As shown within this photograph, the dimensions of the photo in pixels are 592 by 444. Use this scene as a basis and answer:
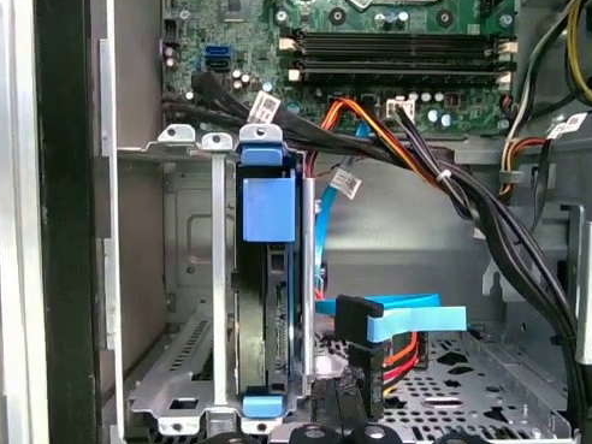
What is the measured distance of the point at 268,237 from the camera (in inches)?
7.78

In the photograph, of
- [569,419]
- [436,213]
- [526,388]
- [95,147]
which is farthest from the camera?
[436,213]

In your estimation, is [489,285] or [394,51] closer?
[489,285]

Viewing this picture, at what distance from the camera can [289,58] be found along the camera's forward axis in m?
0.323

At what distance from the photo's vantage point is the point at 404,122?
0.957 feet

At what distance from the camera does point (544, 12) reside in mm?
334

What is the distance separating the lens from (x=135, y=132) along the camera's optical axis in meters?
0.275

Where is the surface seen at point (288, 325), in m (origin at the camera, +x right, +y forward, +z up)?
(-0.003, 0.209, -0.045)

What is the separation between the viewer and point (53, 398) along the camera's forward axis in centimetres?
18.5

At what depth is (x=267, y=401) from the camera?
0.200 metres

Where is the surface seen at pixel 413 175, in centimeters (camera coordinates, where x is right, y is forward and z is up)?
(8.8, 35.2, 3.5)

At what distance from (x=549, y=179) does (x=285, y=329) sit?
18.6 centimetres

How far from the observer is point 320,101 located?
1.079 feet

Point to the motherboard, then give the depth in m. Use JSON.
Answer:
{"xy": [390, 16], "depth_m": 0.317}

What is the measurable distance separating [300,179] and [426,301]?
7.3cm

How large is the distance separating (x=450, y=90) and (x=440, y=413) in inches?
8.36

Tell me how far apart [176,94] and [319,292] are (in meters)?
0.170
